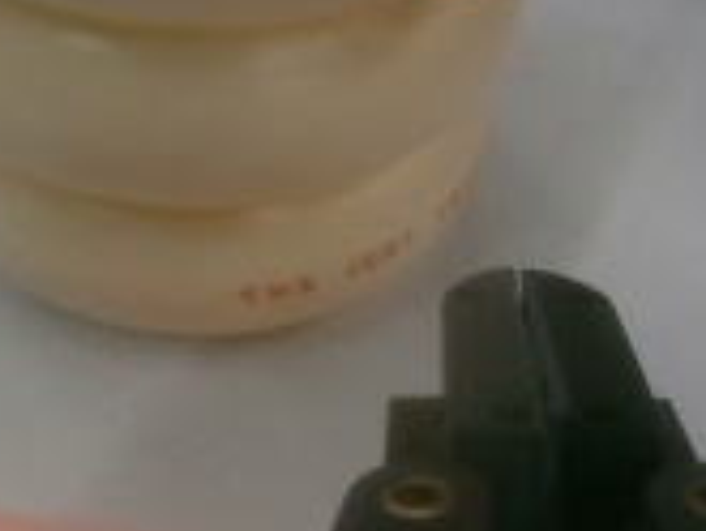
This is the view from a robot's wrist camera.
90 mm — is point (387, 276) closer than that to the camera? nope
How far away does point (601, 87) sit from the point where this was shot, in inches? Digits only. 8.5
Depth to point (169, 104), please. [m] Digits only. 0.117
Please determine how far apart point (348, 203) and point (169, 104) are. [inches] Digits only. 1.4
